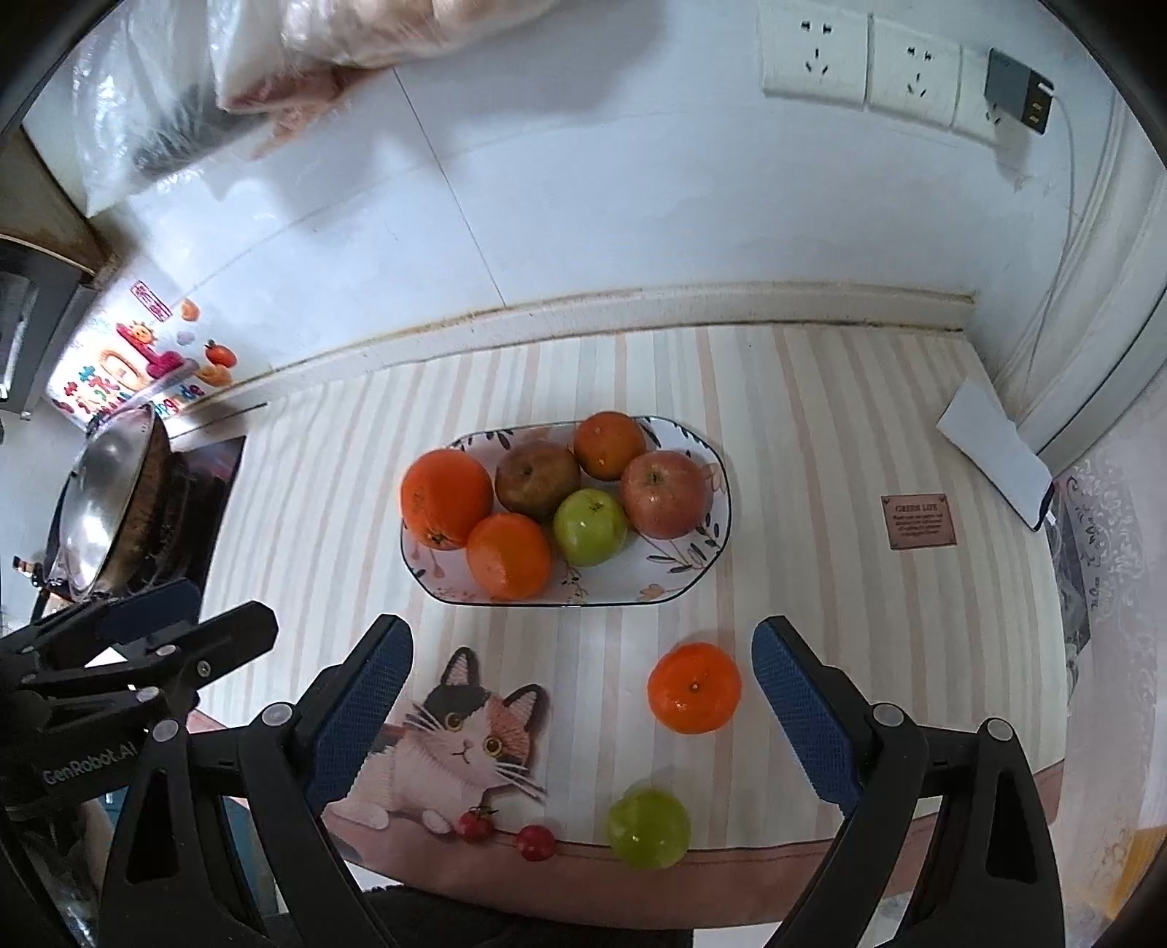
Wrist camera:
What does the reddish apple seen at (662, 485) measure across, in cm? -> 5.8 centimeters
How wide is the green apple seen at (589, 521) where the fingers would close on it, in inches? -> 2.0 inches
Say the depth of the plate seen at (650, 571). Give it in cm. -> 33.3 centimeters
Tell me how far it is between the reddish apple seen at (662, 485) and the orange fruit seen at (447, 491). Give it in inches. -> 6.1 inches
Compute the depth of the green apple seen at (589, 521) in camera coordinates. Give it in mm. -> 303 millimeters
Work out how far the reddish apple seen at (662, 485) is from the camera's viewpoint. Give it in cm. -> 29.5 centimeters
